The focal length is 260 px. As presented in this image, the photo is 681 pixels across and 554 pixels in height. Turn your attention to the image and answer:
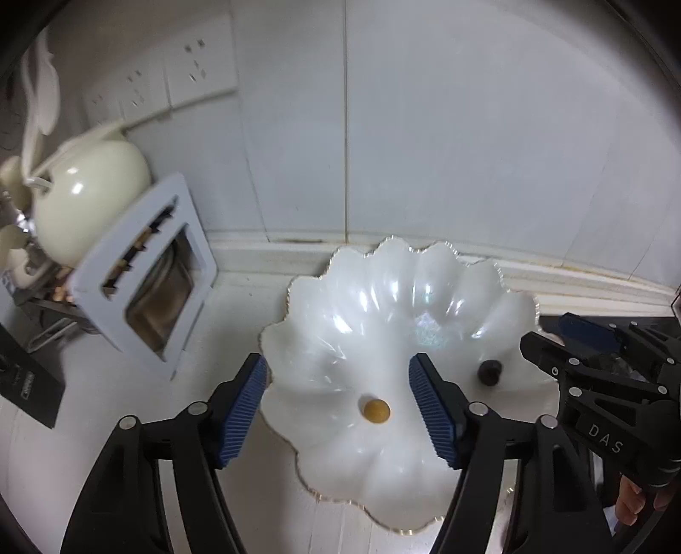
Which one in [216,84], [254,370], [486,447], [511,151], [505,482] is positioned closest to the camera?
[486,447]

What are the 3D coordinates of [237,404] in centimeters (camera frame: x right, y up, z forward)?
(-3.5, -4.0, 8.1)

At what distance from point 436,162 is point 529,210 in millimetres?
141

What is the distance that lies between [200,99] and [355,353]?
1.044ft

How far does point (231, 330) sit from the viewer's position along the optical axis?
29.5cm

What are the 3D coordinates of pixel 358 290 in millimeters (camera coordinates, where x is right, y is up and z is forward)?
(23, -2, 280)

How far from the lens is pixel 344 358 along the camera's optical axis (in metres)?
0.255

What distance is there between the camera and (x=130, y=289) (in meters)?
0.180

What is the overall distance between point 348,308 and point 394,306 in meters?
0.056

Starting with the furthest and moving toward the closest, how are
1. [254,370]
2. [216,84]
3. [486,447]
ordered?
[216,84] → [254,370] → [486,447]

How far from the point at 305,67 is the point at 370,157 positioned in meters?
0.115

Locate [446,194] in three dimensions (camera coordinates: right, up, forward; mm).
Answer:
(122, 106, 260)

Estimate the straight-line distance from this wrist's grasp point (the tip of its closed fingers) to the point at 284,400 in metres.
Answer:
0.084

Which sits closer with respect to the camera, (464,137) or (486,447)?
(486,447)

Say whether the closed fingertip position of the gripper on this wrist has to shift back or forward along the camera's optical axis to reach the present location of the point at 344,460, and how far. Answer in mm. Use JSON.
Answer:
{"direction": "forward", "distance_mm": 47}

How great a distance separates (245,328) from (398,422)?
200 mm

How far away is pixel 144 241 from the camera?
21.0cm

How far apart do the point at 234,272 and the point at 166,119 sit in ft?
0.773

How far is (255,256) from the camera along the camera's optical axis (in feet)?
1.112

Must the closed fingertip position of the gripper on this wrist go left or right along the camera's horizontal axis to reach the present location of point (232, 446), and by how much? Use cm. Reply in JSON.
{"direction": "left", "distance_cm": 3.5}

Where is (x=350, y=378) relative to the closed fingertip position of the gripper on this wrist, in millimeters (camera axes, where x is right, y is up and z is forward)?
(13, -51, 112)

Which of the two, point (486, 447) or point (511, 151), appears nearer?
point (486, 447)

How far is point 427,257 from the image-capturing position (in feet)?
0.954

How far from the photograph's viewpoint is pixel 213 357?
0.270 meters

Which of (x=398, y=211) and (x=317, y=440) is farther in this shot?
(x=398, y=211)

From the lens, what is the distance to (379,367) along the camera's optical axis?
0.834 ft

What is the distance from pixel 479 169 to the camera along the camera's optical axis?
230 mm
